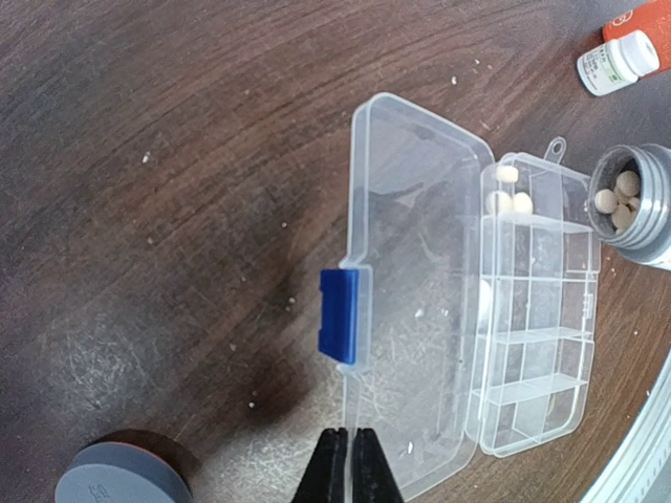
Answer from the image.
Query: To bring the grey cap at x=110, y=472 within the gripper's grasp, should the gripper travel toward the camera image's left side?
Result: Yes
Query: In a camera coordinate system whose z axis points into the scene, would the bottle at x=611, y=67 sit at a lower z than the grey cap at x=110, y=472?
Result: No
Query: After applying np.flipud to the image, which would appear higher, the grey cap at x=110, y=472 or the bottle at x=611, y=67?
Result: The grey cap
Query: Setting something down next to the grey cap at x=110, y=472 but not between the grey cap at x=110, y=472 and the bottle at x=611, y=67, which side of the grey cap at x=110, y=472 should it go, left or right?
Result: Left
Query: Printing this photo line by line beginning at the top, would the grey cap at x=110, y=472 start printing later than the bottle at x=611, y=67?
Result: Yes
